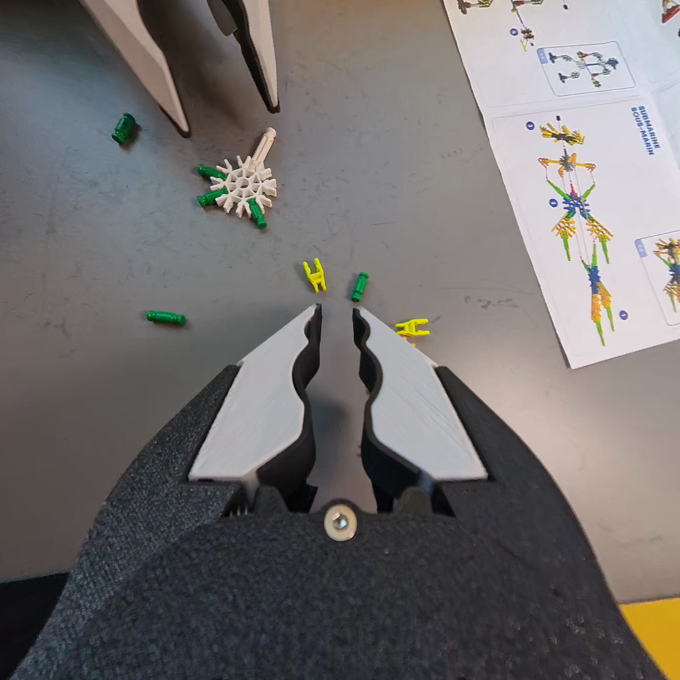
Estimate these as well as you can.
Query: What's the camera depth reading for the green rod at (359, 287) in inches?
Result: approx. 6.6 inches
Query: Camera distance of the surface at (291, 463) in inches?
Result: approx. 2.7 inches
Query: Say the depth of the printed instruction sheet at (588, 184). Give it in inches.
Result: approx. 8.2 inches
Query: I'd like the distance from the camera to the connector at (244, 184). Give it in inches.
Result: approx. 6.9 inches
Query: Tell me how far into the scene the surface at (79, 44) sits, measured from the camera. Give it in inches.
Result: approx. 7.0 inches
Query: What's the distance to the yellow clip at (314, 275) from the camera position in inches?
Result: approx. 6.6 inches
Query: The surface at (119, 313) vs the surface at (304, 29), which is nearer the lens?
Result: the surface at (119, 313)
